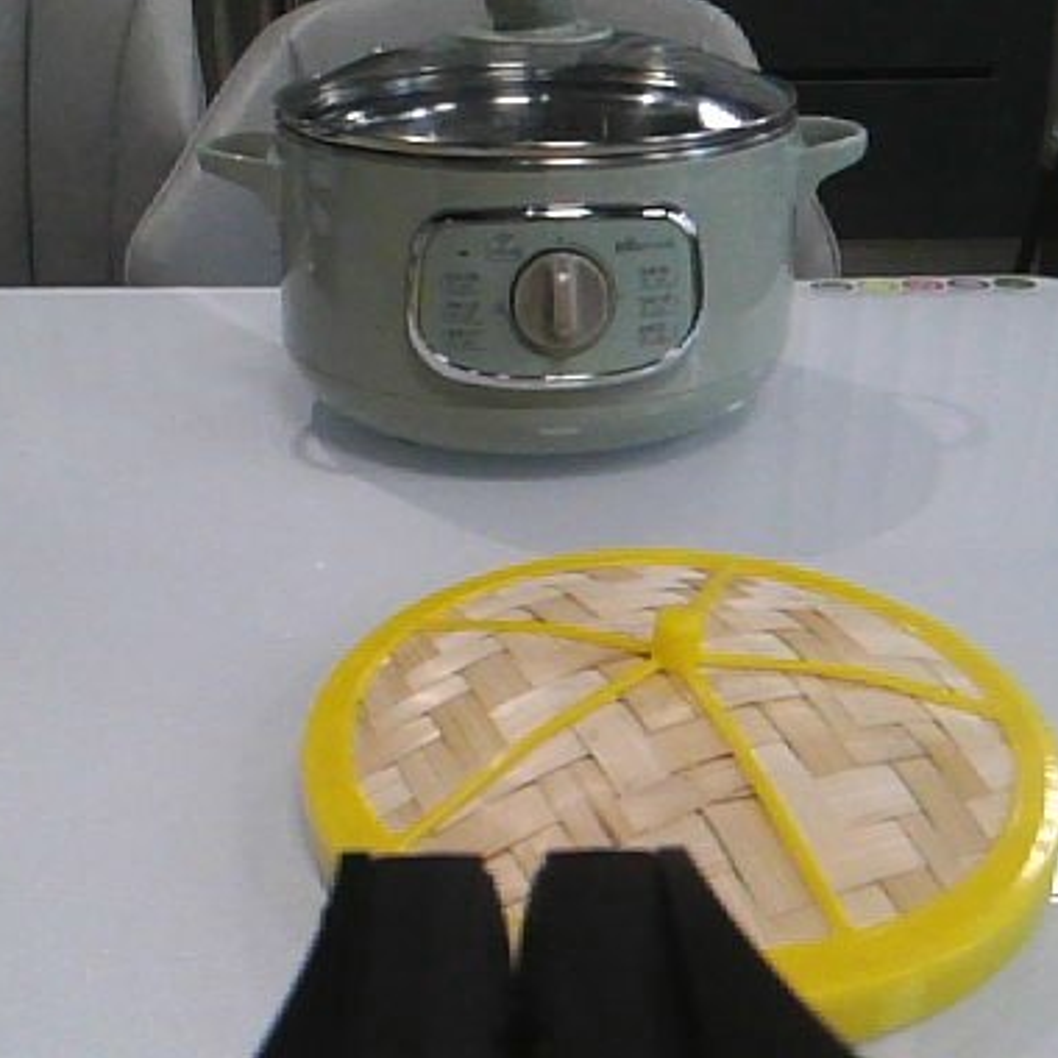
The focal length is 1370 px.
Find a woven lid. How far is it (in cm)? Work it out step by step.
Pixel: (761, 714)
Edge pixels: (369, 641), (1052, 881)
Size in pixels = √((1052 - 369)² + (881 - 641)²) = 724 px
Real size ≈ 21.3 cm
Depth = focal length × real size / size in pixels = 1370 × 21.3 / 724 = 40.3 cm
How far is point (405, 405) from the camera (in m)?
0.590
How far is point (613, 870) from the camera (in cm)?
11.2
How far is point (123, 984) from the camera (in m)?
0.342
